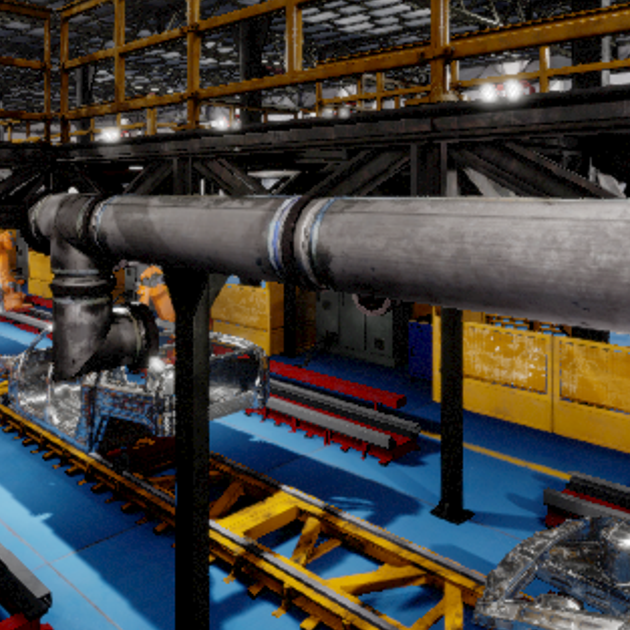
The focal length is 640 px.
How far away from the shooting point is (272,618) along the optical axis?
20.6 ft

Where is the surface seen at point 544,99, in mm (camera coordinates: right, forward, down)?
(1009, 2950, -986)

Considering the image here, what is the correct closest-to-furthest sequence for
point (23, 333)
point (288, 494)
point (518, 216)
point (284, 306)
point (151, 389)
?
point (518, 216) < point (151, 389) < point (288, 494) < point (284, 306) < point (23, 333)

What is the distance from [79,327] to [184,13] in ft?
52.9

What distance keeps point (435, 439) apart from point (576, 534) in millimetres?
4376

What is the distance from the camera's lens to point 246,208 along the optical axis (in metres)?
3.58

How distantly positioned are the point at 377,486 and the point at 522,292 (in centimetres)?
669

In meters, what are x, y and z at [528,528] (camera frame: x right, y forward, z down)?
(2.25, 8.22, 2.22)

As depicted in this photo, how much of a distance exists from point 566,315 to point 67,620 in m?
5.28

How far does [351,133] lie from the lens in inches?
144

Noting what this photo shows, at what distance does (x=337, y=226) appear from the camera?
3.14m

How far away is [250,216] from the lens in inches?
139

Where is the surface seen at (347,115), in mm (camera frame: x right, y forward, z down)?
(175, 3603, -1151)

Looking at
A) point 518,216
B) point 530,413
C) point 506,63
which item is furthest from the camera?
point 506,63

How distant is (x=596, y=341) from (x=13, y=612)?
30.6ft

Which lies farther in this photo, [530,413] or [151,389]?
[530,413]

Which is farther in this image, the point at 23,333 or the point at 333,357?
the point at 23,333

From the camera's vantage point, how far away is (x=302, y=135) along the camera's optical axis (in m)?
3.87

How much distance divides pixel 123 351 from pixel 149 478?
3.50 meters

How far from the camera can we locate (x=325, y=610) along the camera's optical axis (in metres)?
6.33

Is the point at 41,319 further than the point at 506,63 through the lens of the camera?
No

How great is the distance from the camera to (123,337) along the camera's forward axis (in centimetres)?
528

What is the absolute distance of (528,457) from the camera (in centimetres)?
1018
